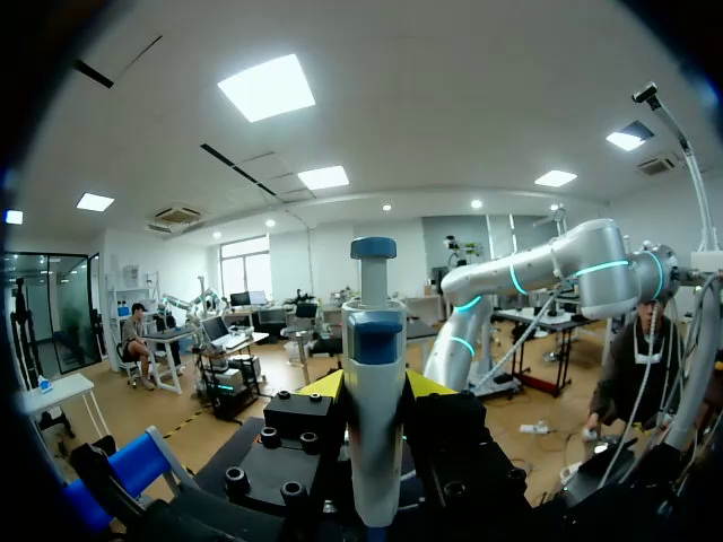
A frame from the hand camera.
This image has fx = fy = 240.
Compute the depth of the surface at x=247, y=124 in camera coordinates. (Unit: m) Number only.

1.54

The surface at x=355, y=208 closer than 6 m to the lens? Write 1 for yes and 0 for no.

1

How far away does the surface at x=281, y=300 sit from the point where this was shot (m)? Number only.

5.27

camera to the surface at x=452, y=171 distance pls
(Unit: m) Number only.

3.08

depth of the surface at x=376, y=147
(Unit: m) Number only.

2.38

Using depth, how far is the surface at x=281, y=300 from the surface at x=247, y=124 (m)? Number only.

4.27

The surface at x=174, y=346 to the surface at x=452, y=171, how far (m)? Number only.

4.97

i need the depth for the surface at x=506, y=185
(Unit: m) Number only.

3.53

